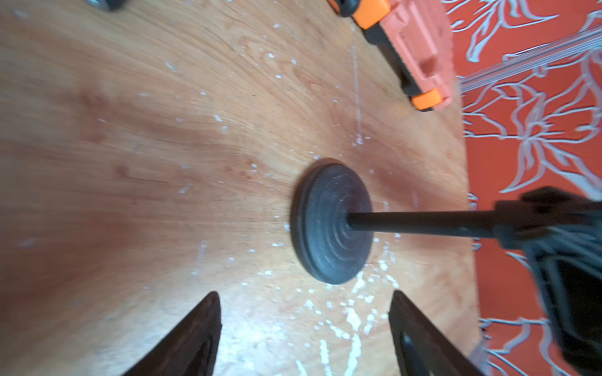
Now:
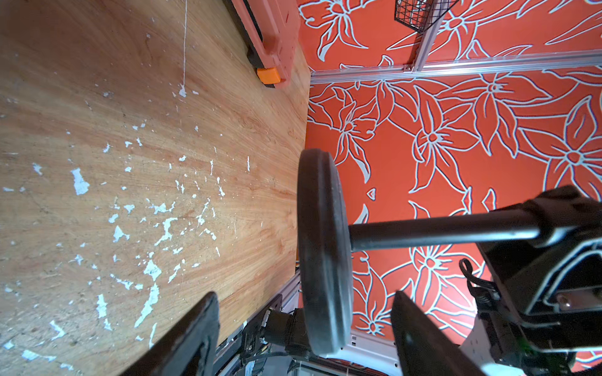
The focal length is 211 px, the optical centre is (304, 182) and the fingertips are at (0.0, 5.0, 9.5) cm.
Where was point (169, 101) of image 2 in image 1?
[352, 152]
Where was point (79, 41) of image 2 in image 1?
[300, 120]
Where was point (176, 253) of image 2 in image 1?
[368, 302]
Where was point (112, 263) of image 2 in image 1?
[327, 309]
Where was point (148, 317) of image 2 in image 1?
[355, 371]
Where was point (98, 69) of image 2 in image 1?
[311, 139]
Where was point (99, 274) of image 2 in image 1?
[320, 319]
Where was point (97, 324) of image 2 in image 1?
[322, 369]
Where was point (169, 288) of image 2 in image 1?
[367, 340]
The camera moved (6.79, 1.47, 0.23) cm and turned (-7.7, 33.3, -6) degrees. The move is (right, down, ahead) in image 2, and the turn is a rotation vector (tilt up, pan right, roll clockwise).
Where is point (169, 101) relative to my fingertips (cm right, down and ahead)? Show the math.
In image 1: (352, 152)
Lens distortion: small
With the camera's turn undone = (352, 152) rotated by (7.7, -33.3, 6) degrees = (230, 119)
Parallax in x = 230 - 169 = 61 px
Pixels from centre = 230 - 304 = -74 px
Depth = (focal length * move right - pixels from centre * move ahead) / parallax = (211 * 6.79 - (-74) * 0.23) / 61 = (1432.69 - (-17.02)) / 61 = 1449.71 / 61 = 23.8 cm
Right of the camera ≈ -15.3 cm
Down from the camera ≈ -8.5 cm
From the fingertips = (right, down, depth) - fingertips = (-15.3, -8.5, 23.8) - (0.0, 5.0, 9.5) = (-15.3, -13.5, 14.3) cm
If I closed now, would that point be between the fingertips? no
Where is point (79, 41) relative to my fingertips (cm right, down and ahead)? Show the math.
In image 1: (300, 120)
Lens distortion: small
With the camera's turn undone = (300, 120) rotated by (7.7, -33.3, 6) degrees = (166, 62)
Parallax in x = 166 - 79 = 87 px
Pixels from centre = 166 - 304 = -138 px
Depth = (focal length * move right - pixels from centre * move ahead) / parallax = (211 * 6.79 - (-138) * 0.23) / 87 = (1432.69 - (-31.74)) / 87 = 1464.43 / 87 = 16.8 cm
Right of the camera ≈ -18.0 cm
Down from the camera ≈ -10.5 cm
From the fingertips = (right, down, depth) - fingertips = (-18.0, -10.5, 16.8) - (0.0, 5.0, 9.5) = (-18.0, -15.5, 7.3) cm
If I closed now, would that point be between the fingertips? no
